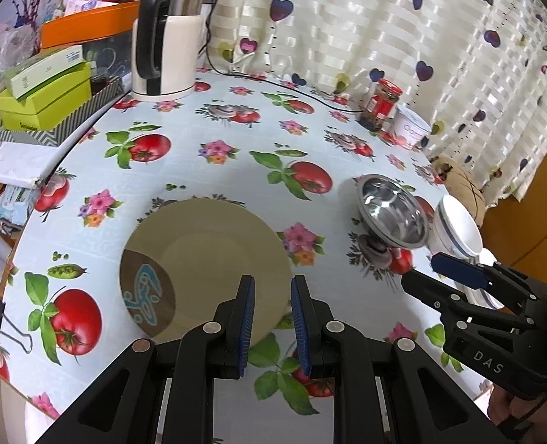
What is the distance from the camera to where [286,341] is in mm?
196

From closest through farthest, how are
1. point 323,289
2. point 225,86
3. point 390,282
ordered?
point 323,289 → point 390,282 → point 225,86

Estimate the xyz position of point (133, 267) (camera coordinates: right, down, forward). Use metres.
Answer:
(-0.117, 0.038, 0.167)

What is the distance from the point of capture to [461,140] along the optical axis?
64.8cm

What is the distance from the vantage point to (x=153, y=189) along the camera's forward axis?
254mm

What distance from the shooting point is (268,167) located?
32.8 centimetres

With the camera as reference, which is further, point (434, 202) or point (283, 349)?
point (434, 202)

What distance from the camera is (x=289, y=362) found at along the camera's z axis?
184mm

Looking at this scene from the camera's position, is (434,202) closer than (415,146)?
Yes

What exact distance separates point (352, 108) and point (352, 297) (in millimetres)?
556

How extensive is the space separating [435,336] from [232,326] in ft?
0.984

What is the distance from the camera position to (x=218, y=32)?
1.346ft

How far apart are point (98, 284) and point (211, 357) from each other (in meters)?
0.185

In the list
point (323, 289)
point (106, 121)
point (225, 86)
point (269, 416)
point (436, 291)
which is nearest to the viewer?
point (436, 291)

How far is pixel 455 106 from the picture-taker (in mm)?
518

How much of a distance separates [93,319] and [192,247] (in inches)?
4.92

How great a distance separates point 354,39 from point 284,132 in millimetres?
378

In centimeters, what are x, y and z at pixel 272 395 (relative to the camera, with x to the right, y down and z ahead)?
(0.0, 15.1, 16.2)

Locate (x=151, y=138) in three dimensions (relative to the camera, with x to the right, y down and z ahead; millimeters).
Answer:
(-187, -128, 306)

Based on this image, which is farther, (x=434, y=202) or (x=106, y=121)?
(x=434, y=202)

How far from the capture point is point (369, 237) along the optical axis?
299 mm

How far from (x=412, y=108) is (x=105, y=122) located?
0.800m

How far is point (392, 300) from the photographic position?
0.816 ft
